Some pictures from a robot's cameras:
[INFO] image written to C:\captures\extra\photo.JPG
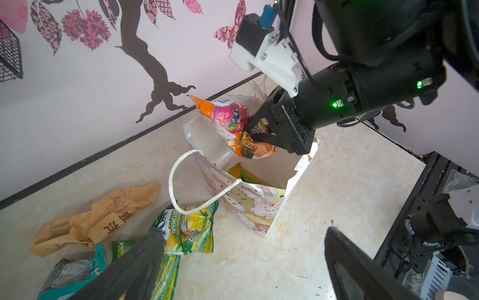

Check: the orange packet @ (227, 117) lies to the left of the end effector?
yes
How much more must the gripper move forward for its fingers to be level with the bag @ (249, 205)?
15.6 cm
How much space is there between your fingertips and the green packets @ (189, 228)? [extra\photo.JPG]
36.5 cm
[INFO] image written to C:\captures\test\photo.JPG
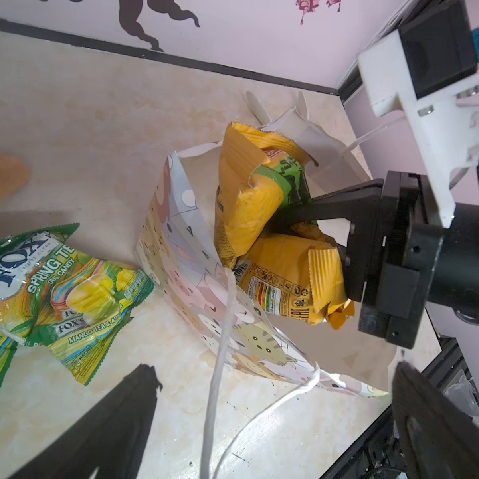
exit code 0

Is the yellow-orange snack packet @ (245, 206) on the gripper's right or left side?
left
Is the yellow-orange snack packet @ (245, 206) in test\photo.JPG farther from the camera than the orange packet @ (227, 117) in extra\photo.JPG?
no
